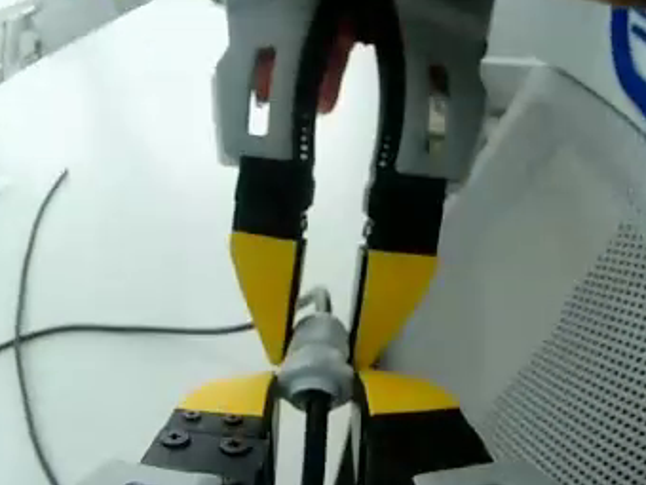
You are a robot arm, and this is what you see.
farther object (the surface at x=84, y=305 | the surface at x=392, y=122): the surface at x=84, y=305
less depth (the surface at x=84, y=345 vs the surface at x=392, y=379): the surface at x=392, y=379
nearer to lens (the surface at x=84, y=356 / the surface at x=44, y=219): the surface at x=84, y=356
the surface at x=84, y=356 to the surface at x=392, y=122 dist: 336 millimeters
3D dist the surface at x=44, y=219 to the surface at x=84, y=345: 226 millimeters
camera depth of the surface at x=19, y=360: 296 millimeters
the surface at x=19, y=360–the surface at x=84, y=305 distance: 92 millimeters
